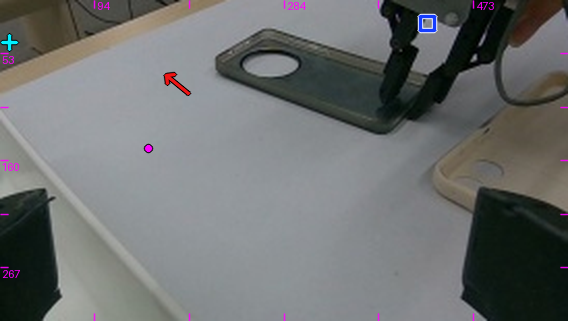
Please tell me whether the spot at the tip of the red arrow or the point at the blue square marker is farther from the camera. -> Of the spot at the tip of the red arrow and the point at the blue square marker, the more distant from the viewpoint is the point at the blue square marker.
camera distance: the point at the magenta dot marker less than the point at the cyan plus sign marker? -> yes
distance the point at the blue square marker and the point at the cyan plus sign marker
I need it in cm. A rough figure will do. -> The vector from the point at the blue square marker to the point at the cyan plus sign marker has a length of 223 centimeters.
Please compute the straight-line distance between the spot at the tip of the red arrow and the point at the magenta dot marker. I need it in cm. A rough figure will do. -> The spot at the tip of the red arrow and the point at the magenta dot marker are 11 centimeters apart.
